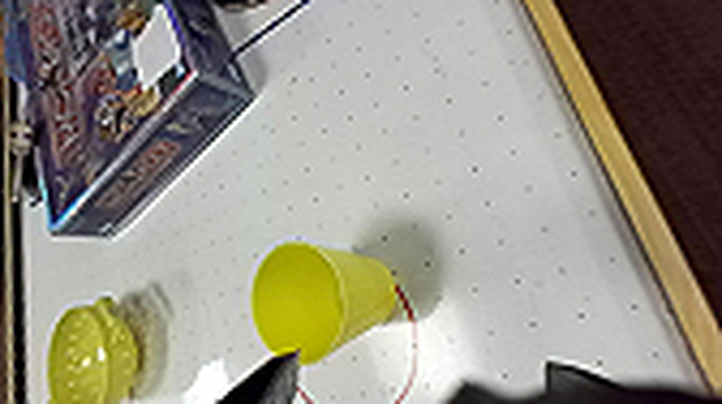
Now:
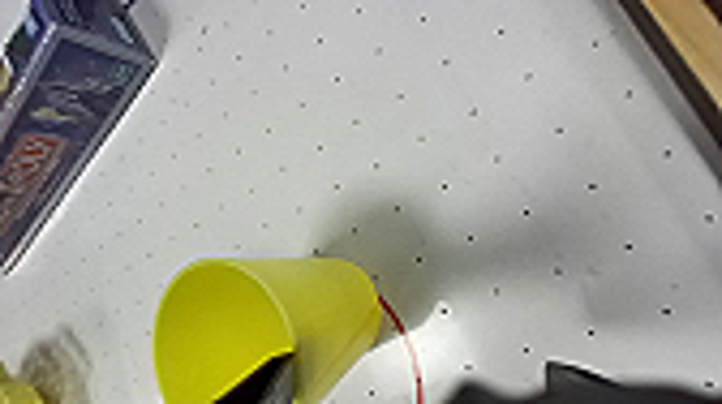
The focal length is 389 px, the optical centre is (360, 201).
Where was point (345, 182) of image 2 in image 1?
[382, 204]
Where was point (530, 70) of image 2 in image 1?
[515, 148]
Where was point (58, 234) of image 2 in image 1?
[159, 212]
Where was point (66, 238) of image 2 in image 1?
[165, 216]
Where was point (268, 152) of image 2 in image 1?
[330, 175]
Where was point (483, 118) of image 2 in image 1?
[481, 174]
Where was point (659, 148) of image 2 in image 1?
[587, 209]
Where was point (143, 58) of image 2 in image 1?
[246, 93]
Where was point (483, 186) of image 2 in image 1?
[475, 220]
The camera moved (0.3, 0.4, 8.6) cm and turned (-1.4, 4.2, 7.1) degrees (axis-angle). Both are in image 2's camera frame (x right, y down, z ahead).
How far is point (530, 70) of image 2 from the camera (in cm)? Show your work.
In image 1: (515, 148)
Lens distortion: small
Without the rotation = (515, 148) rotated by (1.4, -4.2, -7.1) degrees = (475, 123)
Disparity in x = 475 - 530 = -55 px
Pixels from centre = 475 - 360 = 115 px
Depth = (focal length * move right - pixels from centre * move ahead) / disparity = (389 * 0.3 - 115 * 8.6) / (-55) = (116.7 - 989) / (-55) = -872.3 / (-55) = 15.9 cm
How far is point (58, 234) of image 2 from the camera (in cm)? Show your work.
In image 1: (159, 212)
Lens distortion: small
Without the rotation = (159, 212) rotated by (1.4, -4.2, -7.1) degrees = (124, 230)
Disparity in x = 124 - 58 = 66 px
Pixels from centre = 124 - 360 = -236 px
Depth = (focal length * move right - pixels from centre * move ahead) / disparity = (389 * 0.3 - (-236) * 8.6) / 66 = (116.7 - (-2029.6)) / 66 = 2146.3 / 66 = 32.5 cm
